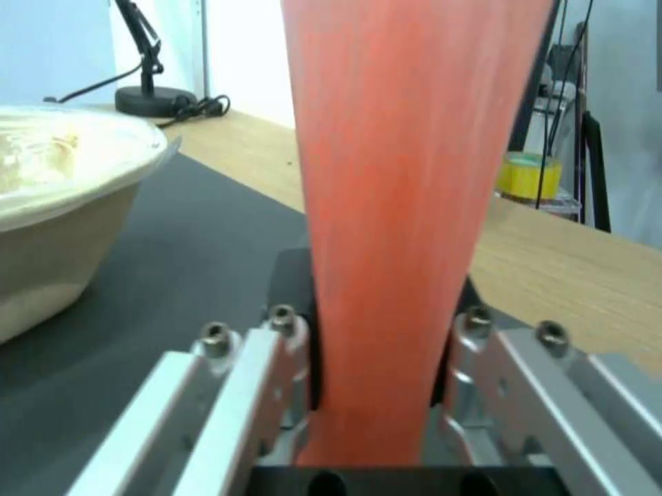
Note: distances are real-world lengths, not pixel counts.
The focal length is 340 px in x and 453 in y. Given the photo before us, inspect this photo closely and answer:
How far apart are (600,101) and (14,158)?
2678 millimetres

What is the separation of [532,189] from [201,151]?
0.740 meters

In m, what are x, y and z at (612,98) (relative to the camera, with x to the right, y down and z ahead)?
(1.694, -0.672, 1.995)

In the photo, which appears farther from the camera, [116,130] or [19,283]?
[116,130]

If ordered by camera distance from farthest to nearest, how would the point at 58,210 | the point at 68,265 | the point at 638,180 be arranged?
the point at 638,180, the point at 68,265, the point at 58,210

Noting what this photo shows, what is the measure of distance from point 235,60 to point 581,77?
2010 mm

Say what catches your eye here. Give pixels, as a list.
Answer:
- cup (400, 206)

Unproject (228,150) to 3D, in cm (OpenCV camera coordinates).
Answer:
(-16.0, -11.2, 51.3)

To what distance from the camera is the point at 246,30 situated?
71.9cm

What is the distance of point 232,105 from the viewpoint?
792mm

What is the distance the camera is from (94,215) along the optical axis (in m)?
0.169

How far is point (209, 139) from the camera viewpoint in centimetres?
55.0

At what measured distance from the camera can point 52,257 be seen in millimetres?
161

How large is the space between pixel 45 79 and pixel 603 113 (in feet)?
8.904

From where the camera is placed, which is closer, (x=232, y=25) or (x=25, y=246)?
(x=25, y=246)

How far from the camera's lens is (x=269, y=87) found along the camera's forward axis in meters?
0.709

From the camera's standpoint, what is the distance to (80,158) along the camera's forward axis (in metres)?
0.211

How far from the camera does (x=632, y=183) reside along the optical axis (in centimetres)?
201.5
